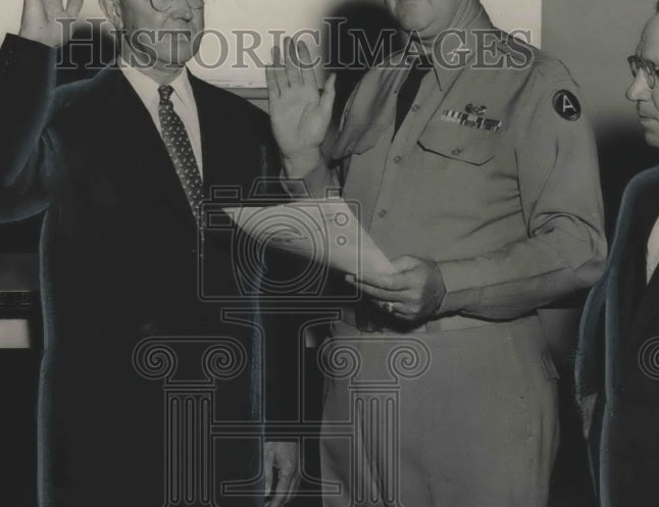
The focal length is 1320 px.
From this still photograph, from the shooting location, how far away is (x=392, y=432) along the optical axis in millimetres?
2966

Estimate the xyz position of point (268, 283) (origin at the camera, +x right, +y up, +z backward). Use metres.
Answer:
(-0.14, -0.07, -3.14)

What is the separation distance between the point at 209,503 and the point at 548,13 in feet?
4.98

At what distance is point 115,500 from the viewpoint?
2.95 meters

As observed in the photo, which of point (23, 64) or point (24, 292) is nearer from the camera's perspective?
point (23, 64)

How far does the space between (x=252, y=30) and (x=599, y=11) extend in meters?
0.90

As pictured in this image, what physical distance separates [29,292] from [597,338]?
1405 mm

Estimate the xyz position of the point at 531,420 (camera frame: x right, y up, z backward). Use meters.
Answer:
(0.44, -0.37, -2.93)

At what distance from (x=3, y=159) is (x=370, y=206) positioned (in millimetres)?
810

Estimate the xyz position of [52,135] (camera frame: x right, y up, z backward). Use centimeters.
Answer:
(-63, 27, -297)

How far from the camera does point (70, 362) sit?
296 cm

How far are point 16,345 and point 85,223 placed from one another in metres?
0.51

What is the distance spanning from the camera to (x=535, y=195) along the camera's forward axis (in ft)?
9.39

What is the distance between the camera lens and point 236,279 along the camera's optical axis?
10.1ft

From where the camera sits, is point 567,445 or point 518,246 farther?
point 567,445

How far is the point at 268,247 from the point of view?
310cm

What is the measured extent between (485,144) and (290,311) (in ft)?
2.05

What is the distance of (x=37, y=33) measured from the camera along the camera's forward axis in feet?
9.22

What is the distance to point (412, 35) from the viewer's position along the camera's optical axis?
3.02 metres

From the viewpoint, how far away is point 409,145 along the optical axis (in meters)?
2.94
